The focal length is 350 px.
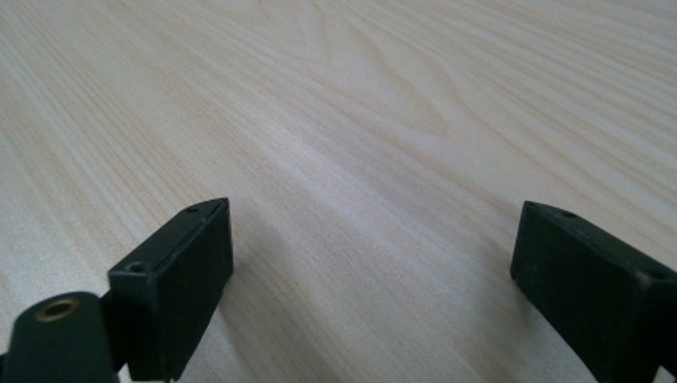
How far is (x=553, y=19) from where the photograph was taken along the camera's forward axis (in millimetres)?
157

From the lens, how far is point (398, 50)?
148 millimetres

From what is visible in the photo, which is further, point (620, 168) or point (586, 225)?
point (620, 168)

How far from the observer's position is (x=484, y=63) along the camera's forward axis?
0.14 meters

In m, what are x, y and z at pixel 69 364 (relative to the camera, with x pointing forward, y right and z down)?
(0.045, -0.035, 0.022)

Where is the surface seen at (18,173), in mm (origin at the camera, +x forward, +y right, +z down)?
(119, -110, -6)

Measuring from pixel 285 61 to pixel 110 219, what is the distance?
88mm

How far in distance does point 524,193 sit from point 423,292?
0.160 feet

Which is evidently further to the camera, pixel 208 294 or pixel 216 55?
pixel 216 55

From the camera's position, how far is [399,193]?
11.4 cm

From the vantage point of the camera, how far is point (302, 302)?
0.10 m

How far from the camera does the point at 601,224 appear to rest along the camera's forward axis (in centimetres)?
10.9

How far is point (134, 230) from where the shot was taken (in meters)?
0.11

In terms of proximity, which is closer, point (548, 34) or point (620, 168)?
point (620, 168)

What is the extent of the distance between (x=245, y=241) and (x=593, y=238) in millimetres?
87

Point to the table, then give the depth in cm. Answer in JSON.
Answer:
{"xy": [360, 96], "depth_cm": 13.5}

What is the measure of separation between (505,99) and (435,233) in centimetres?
6.5

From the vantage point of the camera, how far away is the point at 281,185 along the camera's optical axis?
0.380 feet
